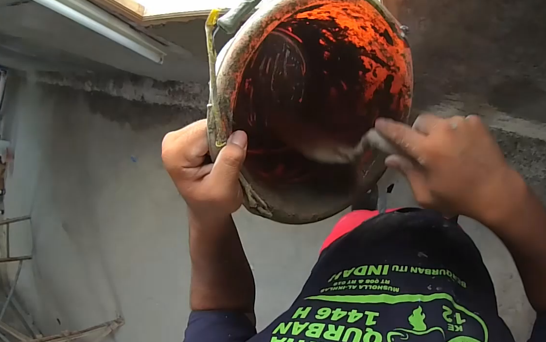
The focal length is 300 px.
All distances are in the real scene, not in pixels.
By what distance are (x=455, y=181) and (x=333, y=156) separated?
0.161 metres

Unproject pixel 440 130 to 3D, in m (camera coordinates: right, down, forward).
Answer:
(0.156, -0.034, 0.247)

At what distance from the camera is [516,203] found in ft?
0.726

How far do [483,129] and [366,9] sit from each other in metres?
0.181

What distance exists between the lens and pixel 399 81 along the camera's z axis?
37.6cm

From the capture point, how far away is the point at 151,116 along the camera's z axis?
2020 millimetres

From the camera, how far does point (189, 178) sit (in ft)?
0.894

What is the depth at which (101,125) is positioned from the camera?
2168mm

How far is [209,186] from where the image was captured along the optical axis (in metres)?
0.266

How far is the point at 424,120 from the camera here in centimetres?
28.3

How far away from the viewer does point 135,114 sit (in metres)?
2.091

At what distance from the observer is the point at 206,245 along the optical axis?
1.147ft

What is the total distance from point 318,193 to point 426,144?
20.2 cm

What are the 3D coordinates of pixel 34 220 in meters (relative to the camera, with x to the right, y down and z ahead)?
(-2.584, 0.624, 2.477)

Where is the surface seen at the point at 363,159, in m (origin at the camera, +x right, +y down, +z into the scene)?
(0.137, -0.016, 0.438)
